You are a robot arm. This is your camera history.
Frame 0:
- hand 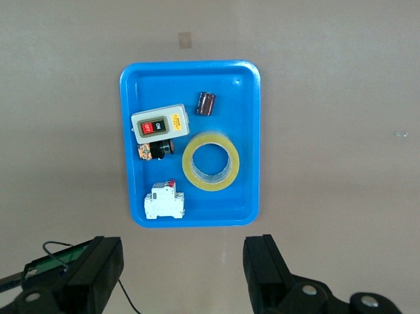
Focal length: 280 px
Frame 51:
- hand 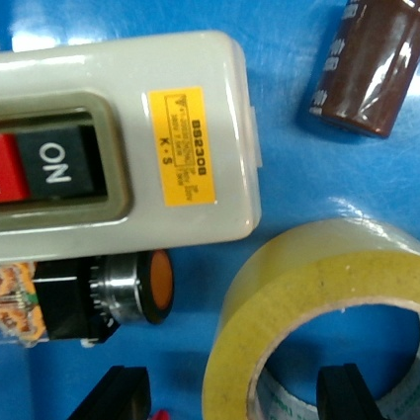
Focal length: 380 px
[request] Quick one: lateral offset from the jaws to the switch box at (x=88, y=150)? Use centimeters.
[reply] 3.3 centimeters to the left, roughly.
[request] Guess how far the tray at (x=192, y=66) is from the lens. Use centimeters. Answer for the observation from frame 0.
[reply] Maybe 50.8 centimeters.
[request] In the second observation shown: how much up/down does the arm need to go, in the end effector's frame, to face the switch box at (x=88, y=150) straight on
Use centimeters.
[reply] 9.1 centimeters up.
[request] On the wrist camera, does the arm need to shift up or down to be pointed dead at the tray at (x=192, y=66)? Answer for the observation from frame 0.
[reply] Up, toward the tray at (x=192, y=66).
